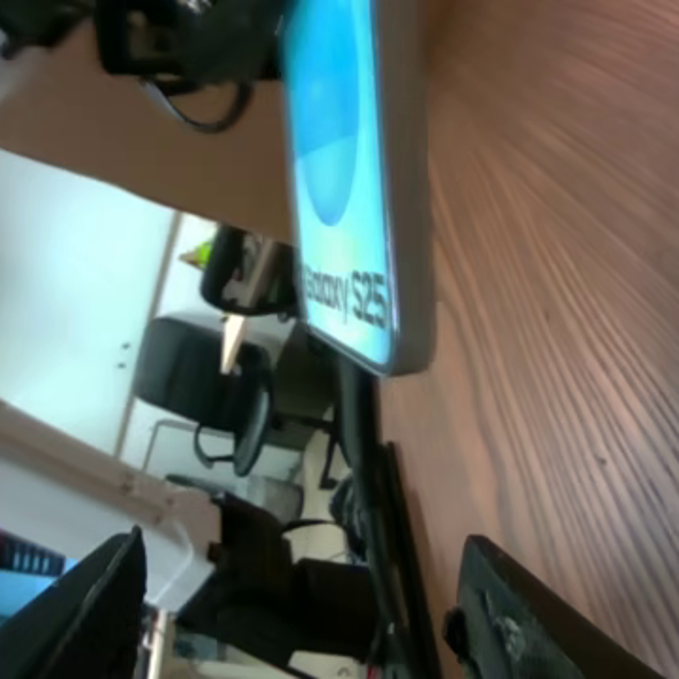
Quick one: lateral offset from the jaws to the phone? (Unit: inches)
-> right by 0.3 inches
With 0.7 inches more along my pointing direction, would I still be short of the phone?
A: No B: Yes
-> B: Yes
